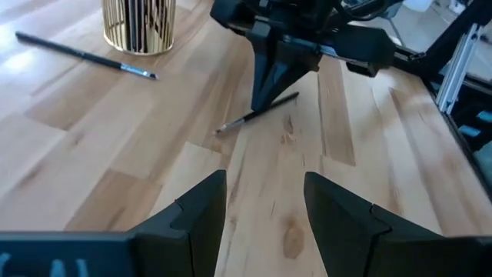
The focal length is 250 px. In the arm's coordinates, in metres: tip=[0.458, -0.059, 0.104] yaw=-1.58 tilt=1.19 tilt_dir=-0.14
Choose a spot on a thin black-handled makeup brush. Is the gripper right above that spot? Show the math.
Thin black-handled makeup brush: pixel (26, 38)
Spot straight below the gripper: (222, 263)
Gap right in the image: about -0.223 m
Gap up in the image: about 0.188 m
Image right, in the arm's axes = (cos(yaw), sin(yaw)) = (cos(-1.58), sin(-1.58)) = (-0.009, -1.000)
Image up, in the arm's axes = (-sin(yaw), cos(yaw)) = (1.000, -0.009)
Move = gap right * image right + gap up * image up = -0.223 * (-0.009, -1.000) + 0.188 * (1.000, -0.009) = (0.190, 0.221) m
Goal = tip + move = (0.458, -0.059) + (0.190, 0.221) = (0.648, 0.162) m
Length of the move = sqrt(0.190^2 + 0.221^2) = 0.291 m
Lined up (within 0.02 m)? 0.291 >= 0.02, so no
